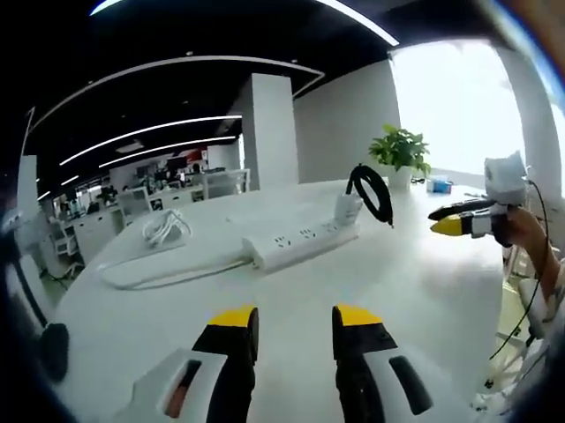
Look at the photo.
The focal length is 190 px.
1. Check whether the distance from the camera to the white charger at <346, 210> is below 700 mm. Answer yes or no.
yes
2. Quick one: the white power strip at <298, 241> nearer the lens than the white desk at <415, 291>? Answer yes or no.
no
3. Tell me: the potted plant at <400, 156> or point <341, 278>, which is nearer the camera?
point <341, 278>
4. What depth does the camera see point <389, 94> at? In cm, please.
about 160.4 cm
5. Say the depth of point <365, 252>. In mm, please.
about 255 mm
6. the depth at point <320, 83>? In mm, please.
about 2422 mm
